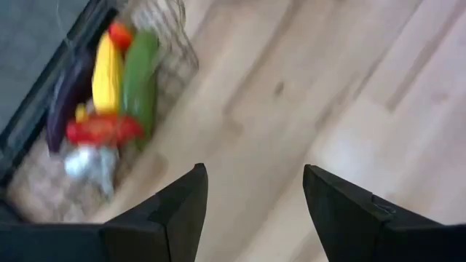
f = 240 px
What tool-frame translation puts the tip on the yellow corn? Round it. Write numbers in words.

Left: eighteen centimetres, then up: two centimetres, then forward: twenty-two centimetres.

Tell me how to nudge the arm so it's aiming right at the green cucumber. Round it. Write numbers in words.

Left: thirteen centimetres, then up: two centimetres.

Tool tip moves 45 centimetres along its heading. Still short of the green cucumber afterwards?

Nope.

What forward advance puts the fingertips level with the red pepper? Round it. Write numbers in words.

Sixteen centimetres.

What side-to-side motion aligns the claw with the purple eggplant? Round it. Write numbers in words.

Left: twenty-four centimetres.

